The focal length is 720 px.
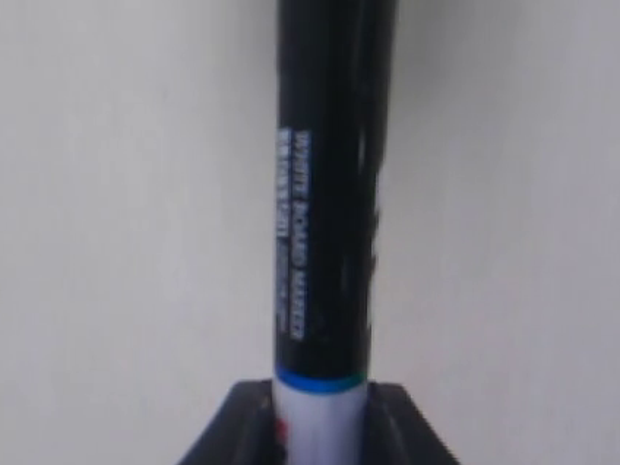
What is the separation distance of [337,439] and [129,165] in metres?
0.112

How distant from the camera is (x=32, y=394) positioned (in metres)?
0.214

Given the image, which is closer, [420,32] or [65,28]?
[420,32]

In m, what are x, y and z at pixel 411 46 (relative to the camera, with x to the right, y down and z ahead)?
(0.023, -0.042, 0.162)

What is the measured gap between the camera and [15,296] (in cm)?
20.6

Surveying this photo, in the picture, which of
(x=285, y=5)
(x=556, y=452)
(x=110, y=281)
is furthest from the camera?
(x=110, y=281)

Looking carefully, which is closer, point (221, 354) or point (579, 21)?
point (579, 21)

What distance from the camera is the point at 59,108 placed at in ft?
0.617

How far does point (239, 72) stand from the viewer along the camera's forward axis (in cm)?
17.3

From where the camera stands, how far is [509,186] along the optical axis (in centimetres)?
16.4

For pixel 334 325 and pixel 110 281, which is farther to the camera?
pixel 110 281

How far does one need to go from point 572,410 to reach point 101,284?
0.126 meters

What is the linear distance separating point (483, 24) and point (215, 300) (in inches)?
3.74

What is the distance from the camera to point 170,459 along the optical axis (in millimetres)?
207

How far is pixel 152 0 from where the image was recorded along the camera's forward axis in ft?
0.572

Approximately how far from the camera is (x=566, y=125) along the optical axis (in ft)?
0.516

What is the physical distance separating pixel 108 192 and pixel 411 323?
86 millimetres

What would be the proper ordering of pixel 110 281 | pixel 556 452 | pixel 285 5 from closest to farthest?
pixel 285 5
pixel 556 452
pixel 110 281

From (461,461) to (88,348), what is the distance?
10.7 centimetres

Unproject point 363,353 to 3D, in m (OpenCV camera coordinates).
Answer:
(0.007, 0.017, 0.099)

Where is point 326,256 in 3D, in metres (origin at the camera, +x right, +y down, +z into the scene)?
(0.002, 0.003, 0.090)

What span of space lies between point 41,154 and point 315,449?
12.9cm

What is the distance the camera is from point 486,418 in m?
0.180
